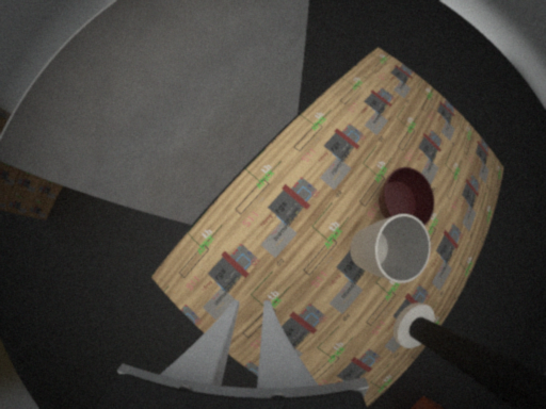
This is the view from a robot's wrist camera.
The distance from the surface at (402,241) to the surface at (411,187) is 12 cm.
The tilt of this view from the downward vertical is 11 degrees.
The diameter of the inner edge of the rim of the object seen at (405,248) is 8 cm.
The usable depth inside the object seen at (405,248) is 11 cm.
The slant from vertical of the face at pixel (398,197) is 90 degrees.
